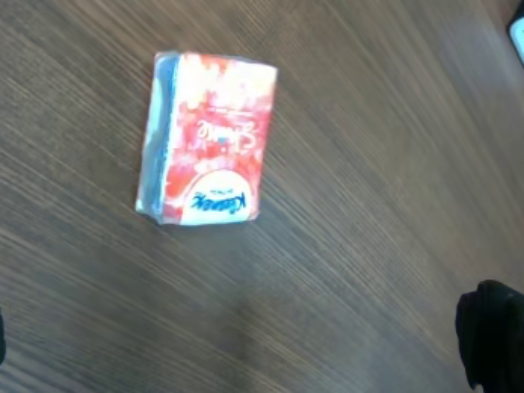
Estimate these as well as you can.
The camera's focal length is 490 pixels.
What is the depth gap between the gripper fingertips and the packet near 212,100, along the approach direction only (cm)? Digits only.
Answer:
12.5
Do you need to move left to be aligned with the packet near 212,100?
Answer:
Yes
